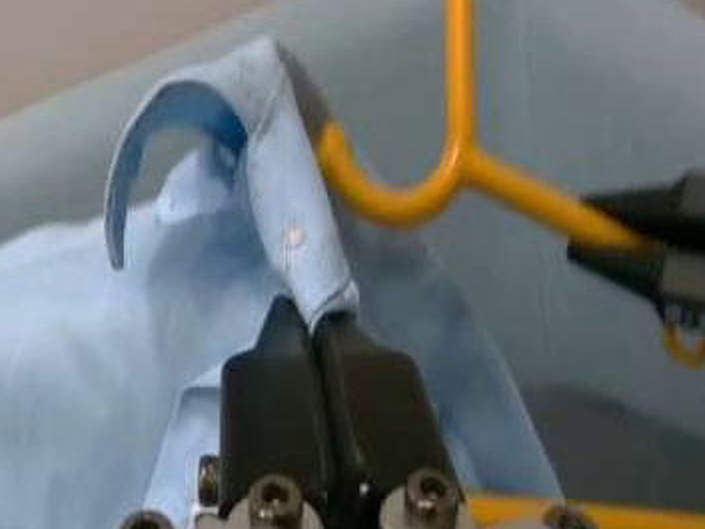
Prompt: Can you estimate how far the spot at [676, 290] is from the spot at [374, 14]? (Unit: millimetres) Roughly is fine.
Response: 478 millimeters

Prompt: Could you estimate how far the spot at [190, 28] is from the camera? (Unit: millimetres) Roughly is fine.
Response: 613 millimeters

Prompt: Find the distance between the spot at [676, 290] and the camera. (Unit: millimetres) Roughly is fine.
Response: 239 millimeters

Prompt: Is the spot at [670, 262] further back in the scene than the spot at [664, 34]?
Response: nope

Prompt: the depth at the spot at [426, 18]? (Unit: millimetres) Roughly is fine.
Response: 691 millimeters

